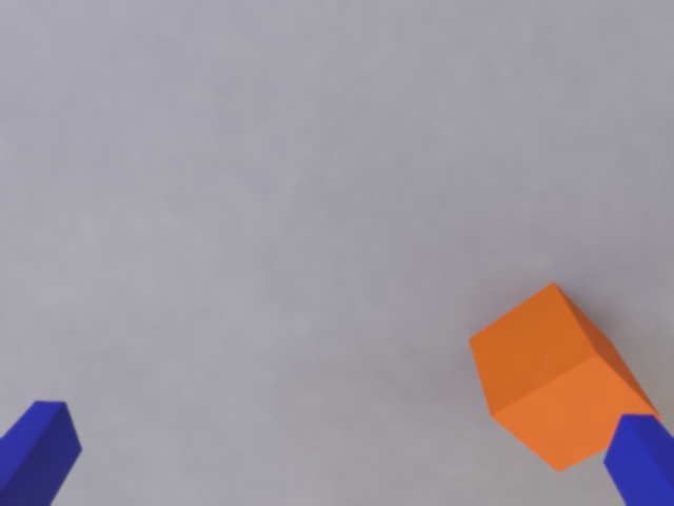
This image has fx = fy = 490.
Prompt: Find the distance between the surface at x=197, y=248 and the cube at pixel x=555, y=378.
Response: 0.106 metres

Prompt: If I drew a straight line from the surface at x=220, y=448 to the surface at x=233, y=363, how long would it be?
Response: 0.046 metres

Prompt: Quick one: the surface at x=233, y=363 or the cube at pixel x=555, y=378, which is farther out from the camera?
Response: the surface at x=233, y=363

Prompt: Along the viewing direction, how far away is the surface at x=197, y=248?
Response: 0.150 metres

Prompt: Now find how far the surface at x=404, y=96 is from the surface at x=566, y=361.
Response: 0.080 metres

